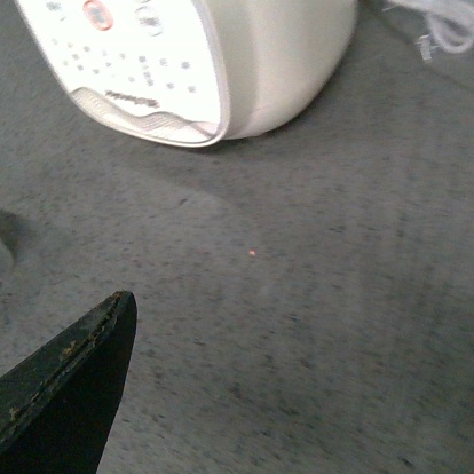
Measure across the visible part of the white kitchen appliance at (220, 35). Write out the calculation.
True span ≈ 23.1 cm
Edge pixels: (33, 35), (350, 35)
Apparent span = 350 − 33 = 317 px
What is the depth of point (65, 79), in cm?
33.1
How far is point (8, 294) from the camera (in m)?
0.285
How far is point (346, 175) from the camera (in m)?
0.317
